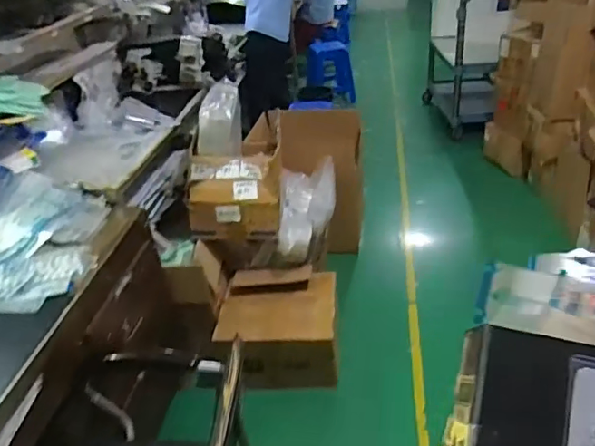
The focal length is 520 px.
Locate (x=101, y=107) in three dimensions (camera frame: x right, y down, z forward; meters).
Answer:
(-0.730, -0.432, 2.002)

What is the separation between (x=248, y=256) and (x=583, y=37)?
6.205 feet

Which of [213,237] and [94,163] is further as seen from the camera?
[213,237]

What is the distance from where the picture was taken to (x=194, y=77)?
238.1cm

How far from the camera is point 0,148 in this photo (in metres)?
1.53

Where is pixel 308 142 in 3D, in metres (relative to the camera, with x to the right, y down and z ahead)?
(0.059, -0.401, 2.601)

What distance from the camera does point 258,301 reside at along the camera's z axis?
1917mm

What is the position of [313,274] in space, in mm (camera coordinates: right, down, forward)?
(62, 197, 1999)

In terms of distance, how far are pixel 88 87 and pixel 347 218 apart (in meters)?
1.28

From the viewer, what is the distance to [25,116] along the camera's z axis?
59.77 inches

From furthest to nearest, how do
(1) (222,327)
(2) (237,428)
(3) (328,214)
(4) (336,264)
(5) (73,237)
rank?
1. (4) (336,264)
2. (3) (328,214)
3. (1) (222,327)
4. (5) (73,237)
5. (2) (237,428)

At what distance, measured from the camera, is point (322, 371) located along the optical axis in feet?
6.01

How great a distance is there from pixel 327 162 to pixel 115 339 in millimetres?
1153

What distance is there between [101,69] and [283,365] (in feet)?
4.26

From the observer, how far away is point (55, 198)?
1.46 meters

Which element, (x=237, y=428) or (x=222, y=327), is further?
(x=222, y=327)

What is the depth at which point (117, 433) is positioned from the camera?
1323 millimetres

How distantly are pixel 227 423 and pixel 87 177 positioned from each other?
109.1 centimetres

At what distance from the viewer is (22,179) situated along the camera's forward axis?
1518mm

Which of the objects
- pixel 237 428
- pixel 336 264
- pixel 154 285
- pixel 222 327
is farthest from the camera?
pixel 336 264

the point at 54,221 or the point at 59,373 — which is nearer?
the point at 59,373

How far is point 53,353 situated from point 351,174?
1.75 metres

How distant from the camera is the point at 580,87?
2462 millimetres
